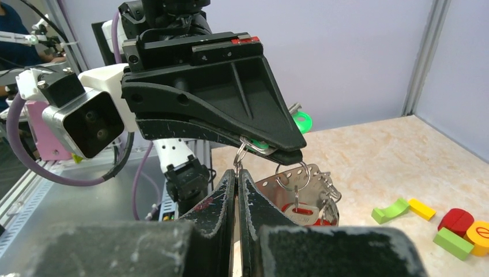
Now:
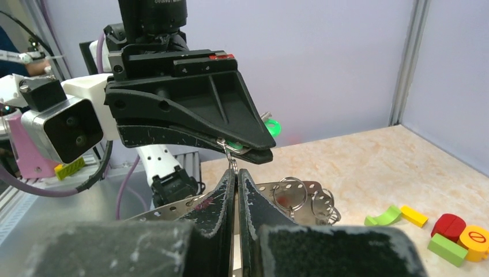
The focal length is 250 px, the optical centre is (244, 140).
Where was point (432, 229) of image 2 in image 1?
[439, 223]
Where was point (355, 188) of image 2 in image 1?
[364, 179]
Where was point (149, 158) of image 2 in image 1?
[164, 147]
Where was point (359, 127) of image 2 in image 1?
[371, 116]
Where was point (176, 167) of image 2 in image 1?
[189, 156]
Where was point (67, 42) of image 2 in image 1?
[80, 26]
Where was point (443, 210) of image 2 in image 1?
[452, 204]
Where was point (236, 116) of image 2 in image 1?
moved
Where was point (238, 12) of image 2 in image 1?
out of view
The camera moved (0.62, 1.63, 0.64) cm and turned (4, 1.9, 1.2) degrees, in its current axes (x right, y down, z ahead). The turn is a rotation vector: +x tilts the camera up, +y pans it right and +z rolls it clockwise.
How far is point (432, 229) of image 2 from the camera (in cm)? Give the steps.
In image 1: (439, 223)
Lens distortion: small
Corrected for the turn = (439, 223) rotated by (-4, -1.9, -1.2) degrees = (433, 236)
Disparity in y = 236 - 229 = 7 px, too small to triangulate
Depth by eye ~ 50.4 cm
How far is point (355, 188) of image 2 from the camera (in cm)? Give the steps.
In image 1: (364, 179)
Lens distortion: small
Corrected for the turn = (364, 179) rotated by (-4, -1.9, -1.2) degrees = (356, 194)
Disparity in y = 194 - 188 = 6 px, too small to triangulate
Depth by eye ~ 62.8 cm
